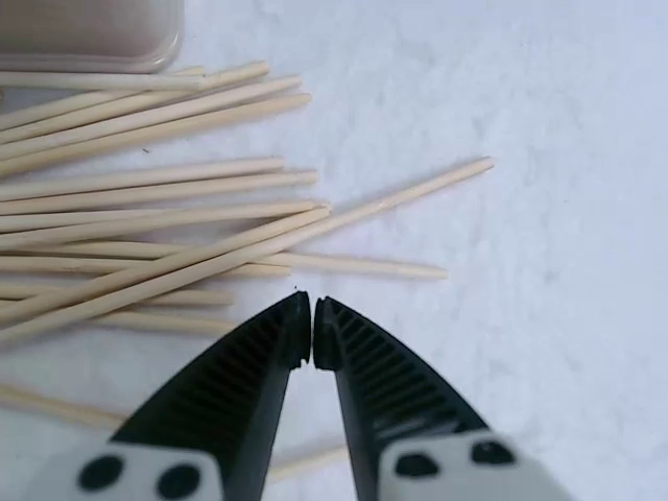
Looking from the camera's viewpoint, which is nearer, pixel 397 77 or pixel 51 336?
pixel 51 336

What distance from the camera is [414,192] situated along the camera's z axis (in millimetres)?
193

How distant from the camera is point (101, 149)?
178mm

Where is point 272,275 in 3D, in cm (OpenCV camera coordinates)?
(-2.7, 0.9, 17.9)

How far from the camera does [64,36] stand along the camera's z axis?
6.28 inches

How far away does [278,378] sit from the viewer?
0.108 metres

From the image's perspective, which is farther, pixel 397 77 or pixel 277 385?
pixel 397 77

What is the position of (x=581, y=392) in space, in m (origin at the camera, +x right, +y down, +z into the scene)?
(0.095, 0.057, 0.189)

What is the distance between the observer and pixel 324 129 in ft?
0.638

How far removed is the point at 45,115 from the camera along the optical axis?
0.574ft

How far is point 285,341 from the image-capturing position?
11.5 centimetres

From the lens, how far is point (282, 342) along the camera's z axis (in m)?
0.113

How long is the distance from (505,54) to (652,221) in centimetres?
9.8

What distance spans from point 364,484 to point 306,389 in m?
0.092

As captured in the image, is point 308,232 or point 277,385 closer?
point 277,385

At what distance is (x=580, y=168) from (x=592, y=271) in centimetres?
4.6

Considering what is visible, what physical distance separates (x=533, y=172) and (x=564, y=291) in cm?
5.2
